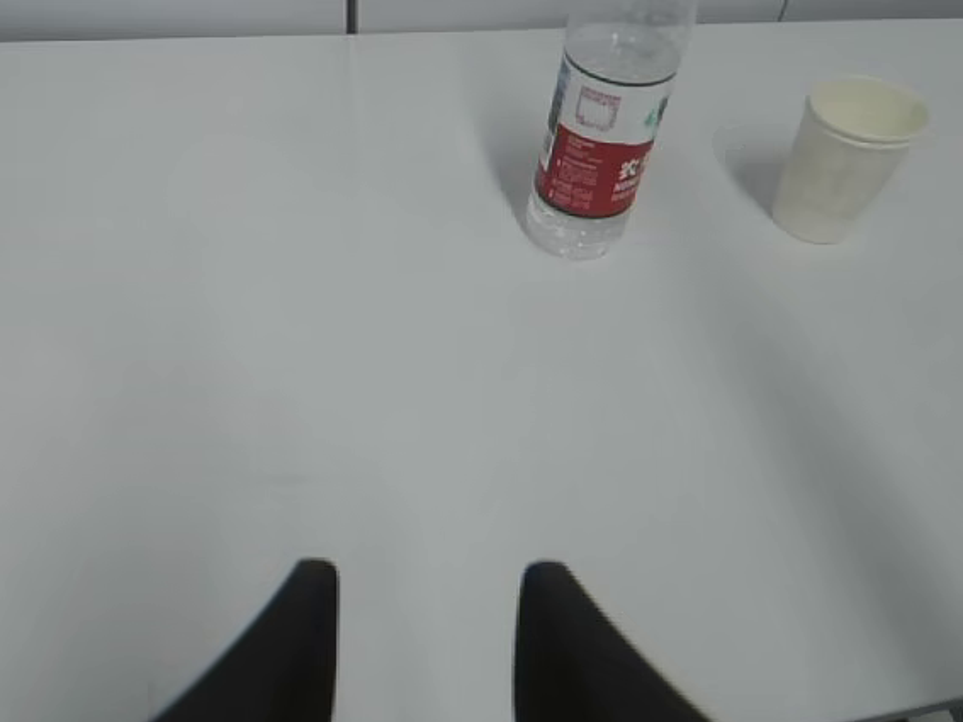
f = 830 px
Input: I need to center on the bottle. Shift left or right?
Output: right
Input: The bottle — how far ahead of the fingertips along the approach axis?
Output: approx. 35.7 centimetres
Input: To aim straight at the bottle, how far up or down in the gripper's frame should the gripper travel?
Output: 3.1 centimetres up
